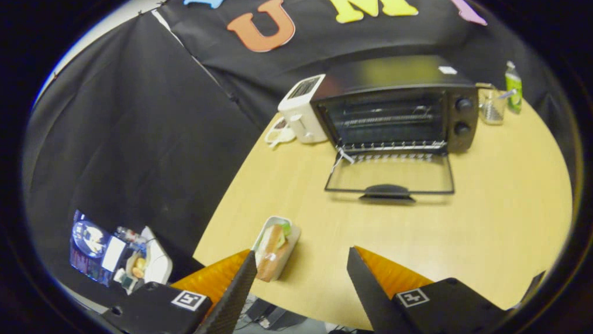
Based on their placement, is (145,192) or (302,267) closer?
(302,267)

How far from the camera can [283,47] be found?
2.225ft

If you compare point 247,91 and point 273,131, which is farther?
point 247,91

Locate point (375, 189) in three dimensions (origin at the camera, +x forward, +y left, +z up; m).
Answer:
(0.360, -0.158, -0.050)

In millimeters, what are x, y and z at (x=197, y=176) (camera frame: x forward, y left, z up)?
(958, 546, -51)

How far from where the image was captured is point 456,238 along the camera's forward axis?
0.739ft

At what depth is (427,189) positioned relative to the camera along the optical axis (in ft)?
1.06

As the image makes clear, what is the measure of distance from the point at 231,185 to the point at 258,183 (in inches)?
5.10

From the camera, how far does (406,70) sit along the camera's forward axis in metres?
0.32

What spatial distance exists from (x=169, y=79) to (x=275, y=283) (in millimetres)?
1113

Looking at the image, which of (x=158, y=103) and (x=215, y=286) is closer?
(x=215, y=286)

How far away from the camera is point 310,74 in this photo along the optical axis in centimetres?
74.9

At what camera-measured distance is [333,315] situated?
0.22m

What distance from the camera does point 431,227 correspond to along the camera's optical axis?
10.52 inches

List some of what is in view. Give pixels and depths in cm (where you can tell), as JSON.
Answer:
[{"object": "green bottle", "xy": [514, 86]}, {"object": "black toaster oven", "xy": [400, 105]}, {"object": "small white tray", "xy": [275, 247]}, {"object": "glass jar", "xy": [490, 106]}, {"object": "white pop-up toaster", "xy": [302, 108], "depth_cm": 47.1}, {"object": "wooden table", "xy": [479, 222]}]

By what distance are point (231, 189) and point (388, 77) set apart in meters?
0.59

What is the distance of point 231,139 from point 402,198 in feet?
3.19

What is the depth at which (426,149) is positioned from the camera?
0.36 meters
